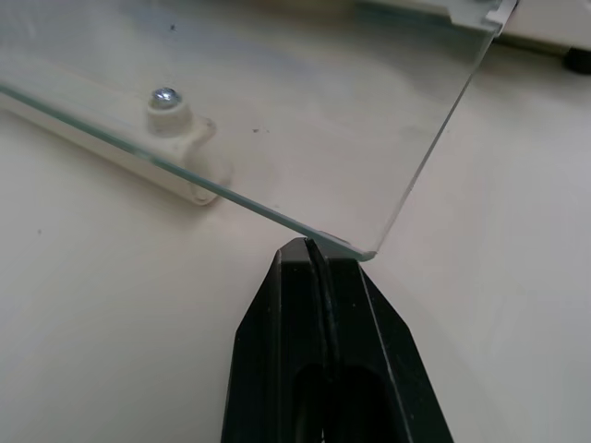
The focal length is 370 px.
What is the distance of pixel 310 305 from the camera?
6.6cm

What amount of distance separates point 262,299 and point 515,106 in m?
0.141

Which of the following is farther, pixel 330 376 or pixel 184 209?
pixel 184 209

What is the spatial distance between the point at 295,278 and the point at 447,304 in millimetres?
55

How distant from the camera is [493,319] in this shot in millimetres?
99

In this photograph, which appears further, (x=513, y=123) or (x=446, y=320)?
(x=513, y=123)

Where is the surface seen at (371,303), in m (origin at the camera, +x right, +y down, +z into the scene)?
(0.015, 0.016, 0.068)

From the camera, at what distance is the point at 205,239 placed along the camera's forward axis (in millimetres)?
117

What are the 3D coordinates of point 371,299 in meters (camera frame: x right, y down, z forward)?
(0.016, 0.015, 0.069)

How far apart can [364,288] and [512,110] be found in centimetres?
12.5

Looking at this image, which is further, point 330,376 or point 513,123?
point 513,123

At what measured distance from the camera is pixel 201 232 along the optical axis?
0.118 meters

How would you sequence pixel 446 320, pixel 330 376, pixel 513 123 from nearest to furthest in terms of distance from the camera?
pixel 330 376 < pixel 446 320 < pixel 513 123

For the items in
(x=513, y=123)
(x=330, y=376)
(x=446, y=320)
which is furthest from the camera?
(x=513, y=123)

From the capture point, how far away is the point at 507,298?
4.06 inches

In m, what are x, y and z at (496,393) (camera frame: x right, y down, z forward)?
(0.050, 0.042, 0.088)

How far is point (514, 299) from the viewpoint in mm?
103

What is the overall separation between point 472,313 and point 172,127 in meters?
0.099

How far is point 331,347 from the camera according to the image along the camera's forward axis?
0.060 m

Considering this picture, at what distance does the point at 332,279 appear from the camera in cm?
7.1

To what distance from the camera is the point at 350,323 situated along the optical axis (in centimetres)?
6.3
